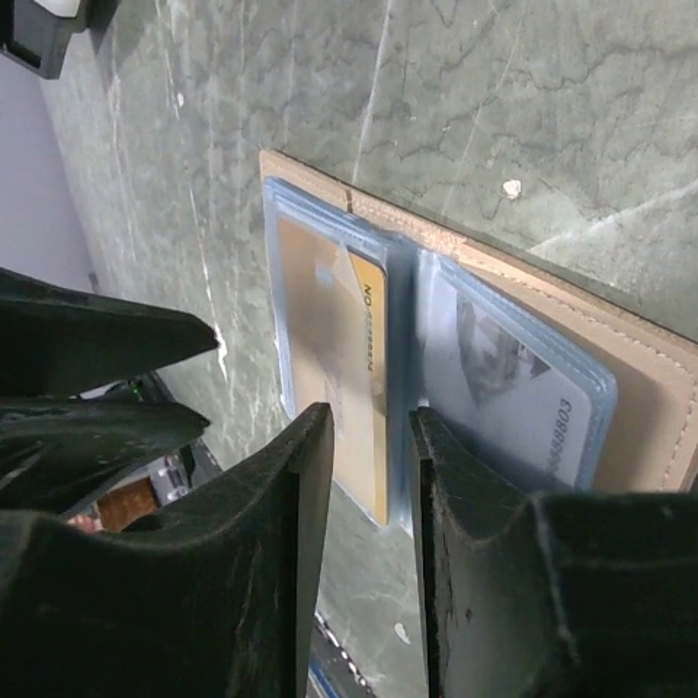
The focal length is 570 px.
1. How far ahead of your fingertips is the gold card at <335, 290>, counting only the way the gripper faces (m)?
0.026 m
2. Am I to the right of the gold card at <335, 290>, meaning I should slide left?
Yes
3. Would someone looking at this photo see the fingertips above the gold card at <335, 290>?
No
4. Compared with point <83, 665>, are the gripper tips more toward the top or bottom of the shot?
Top
